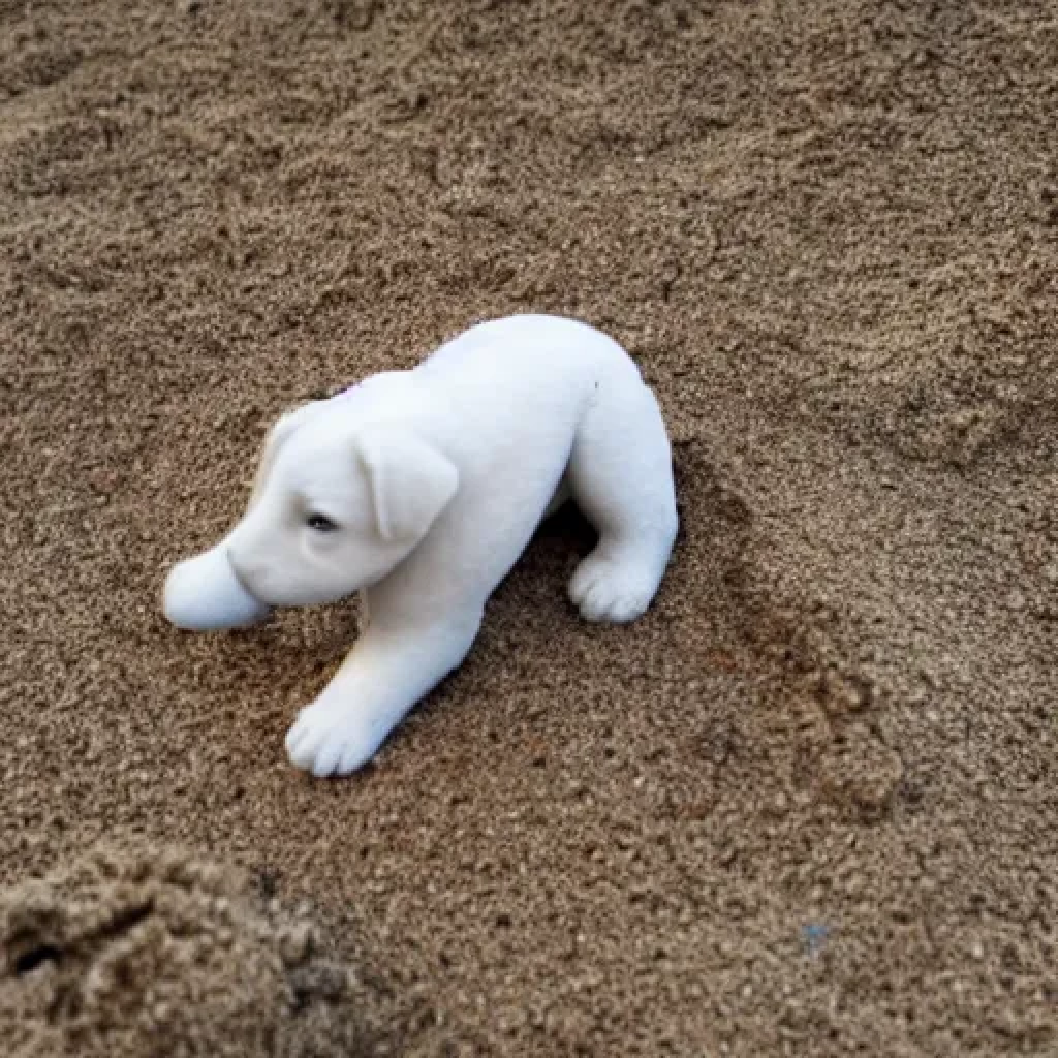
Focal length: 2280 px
Please report the distance between the lens and the white puppy figurine seen at (443,511). [millimetres] Format: JSON
Answer:
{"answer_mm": 324}
